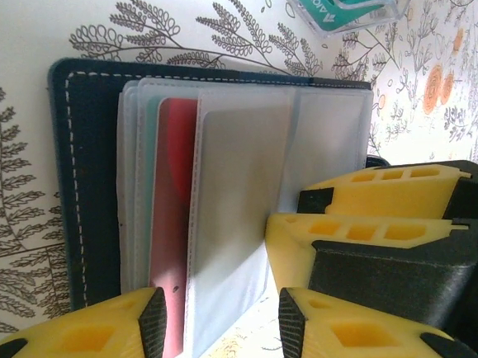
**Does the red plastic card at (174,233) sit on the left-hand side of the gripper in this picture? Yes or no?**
yes

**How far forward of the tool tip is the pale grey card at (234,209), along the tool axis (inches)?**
approximately 1.0 inches

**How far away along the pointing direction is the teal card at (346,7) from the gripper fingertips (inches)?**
approximately 2.6 inches

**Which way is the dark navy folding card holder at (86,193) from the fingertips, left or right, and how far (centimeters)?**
left 3.4 centimeters

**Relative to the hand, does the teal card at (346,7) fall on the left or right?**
right

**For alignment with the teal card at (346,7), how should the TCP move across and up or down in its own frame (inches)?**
right 1.8 inches, up 3.1 inches

